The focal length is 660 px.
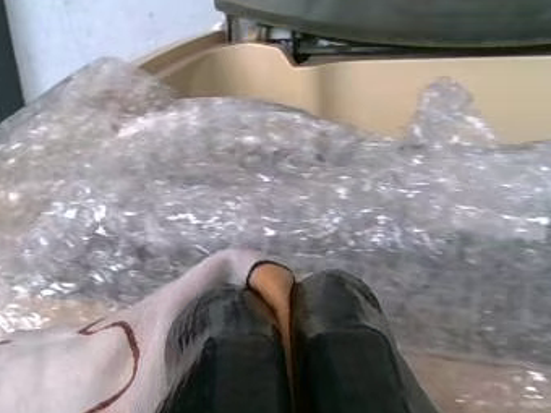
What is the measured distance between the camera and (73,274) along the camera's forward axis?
209mm

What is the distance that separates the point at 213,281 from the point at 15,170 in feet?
0.604

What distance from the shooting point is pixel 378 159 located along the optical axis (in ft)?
0.664

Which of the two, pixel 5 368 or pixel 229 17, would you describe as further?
pixel 229 17

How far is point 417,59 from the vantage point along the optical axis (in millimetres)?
511

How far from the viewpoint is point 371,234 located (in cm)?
17.4

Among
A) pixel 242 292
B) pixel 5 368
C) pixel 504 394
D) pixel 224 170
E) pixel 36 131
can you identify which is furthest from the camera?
pixel 36 131

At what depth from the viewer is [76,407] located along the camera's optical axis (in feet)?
0.339

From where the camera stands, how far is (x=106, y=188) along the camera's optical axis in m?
0.222

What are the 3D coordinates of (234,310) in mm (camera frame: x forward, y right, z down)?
(82, -5, 13)

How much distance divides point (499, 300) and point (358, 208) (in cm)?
4.2

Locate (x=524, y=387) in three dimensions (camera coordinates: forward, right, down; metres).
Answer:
(0.159, 0.059, 0.043)

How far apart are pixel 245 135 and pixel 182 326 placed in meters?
0.153

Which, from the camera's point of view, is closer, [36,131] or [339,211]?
[339,211]

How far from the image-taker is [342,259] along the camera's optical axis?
6.85 inches

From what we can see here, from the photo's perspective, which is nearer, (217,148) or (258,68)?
(217,148)

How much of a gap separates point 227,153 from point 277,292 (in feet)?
0.451

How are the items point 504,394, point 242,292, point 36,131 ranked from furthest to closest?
point 36,131, point 504,394, point 242,292

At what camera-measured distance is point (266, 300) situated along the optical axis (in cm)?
9.1

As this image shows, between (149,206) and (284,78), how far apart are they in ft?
1.117

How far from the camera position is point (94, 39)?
0.756 metres

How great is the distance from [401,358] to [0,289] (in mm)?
178

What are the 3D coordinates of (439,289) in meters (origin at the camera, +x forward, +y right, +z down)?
(0.167, 0.040, 0.020)
